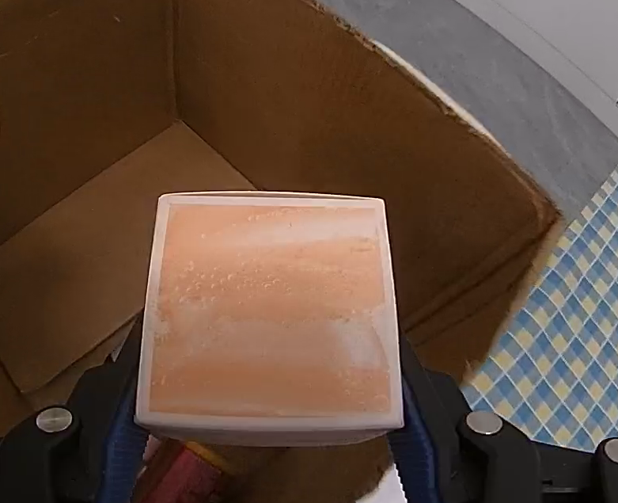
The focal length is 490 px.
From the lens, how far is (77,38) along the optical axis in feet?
0.893

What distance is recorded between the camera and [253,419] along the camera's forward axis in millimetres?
85

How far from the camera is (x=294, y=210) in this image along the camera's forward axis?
0.103 m

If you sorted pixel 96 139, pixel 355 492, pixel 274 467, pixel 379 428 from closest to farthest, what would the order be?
pixel 379 428 < pixel 355 492 < pixel 274 467 < pixel 96 139

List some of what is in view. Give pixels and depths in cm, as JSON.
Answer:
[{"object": "red can", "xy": [183, 486], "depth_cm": 27.5}]

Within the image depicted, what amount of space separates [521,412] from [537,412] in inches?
0.66

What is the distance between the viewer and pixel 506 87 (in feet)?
3.724

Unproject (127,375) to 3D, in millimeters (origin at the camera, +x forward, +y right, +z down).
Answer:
(88, -35, 25)

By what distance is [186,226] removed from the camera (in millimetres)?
100

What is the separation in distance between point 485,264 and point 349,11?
3.590 feet

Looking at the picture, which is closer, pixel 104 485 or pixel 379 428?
pixel 104 485

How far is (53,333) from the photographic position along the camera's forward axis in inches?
13.35

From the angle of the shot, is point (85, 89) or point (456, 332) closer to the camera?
point (456, 332)

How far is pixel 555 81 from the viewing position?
118.4cm

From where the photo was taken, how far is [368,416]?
0.088 metres

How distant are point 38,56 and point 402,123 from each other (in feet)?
0.750

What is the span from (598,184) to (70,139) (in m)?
1.158

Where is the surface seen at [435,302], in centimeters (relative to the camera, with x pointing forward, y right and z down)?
(33.2, 8.8, 3.7)
